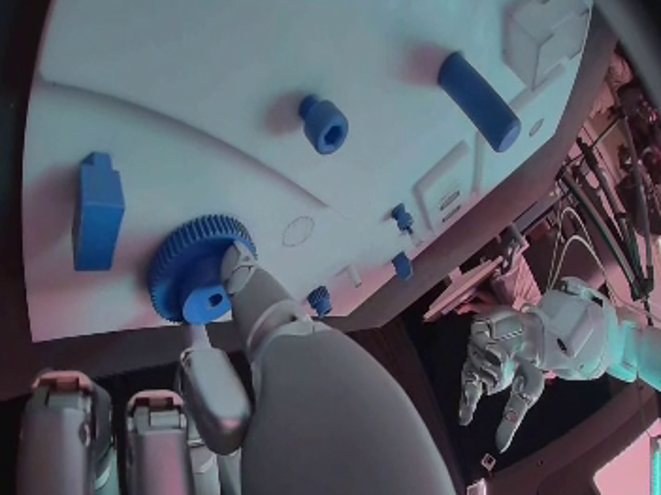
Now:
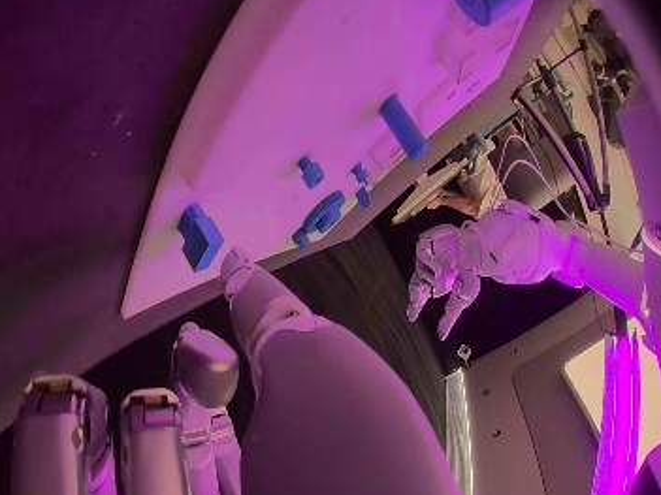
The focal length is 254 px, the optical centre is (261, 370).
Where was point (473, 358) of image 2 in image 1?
[497, 469]
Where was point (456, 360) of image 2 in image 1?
[479, 470]
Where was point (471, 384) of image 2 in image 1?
out of view
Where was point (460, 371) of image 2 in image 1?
[482, 483]
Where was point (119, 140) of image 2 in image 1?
moved
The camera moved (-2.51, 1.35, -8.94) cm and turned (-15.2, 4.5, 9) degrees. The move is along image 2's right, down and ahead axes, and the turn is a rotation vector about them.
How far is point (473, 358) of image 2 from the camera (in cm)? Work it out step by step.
In image 1: (497, 469)
Lens distortion: too large to triangulate
Estimated depth ≈ 238.9 cm
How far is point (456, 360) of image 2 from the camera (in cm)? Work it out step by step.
In image 1: (479, 470)
Lens distortion: too large to triangulate
Estimated depth ≈ 244.5 cm
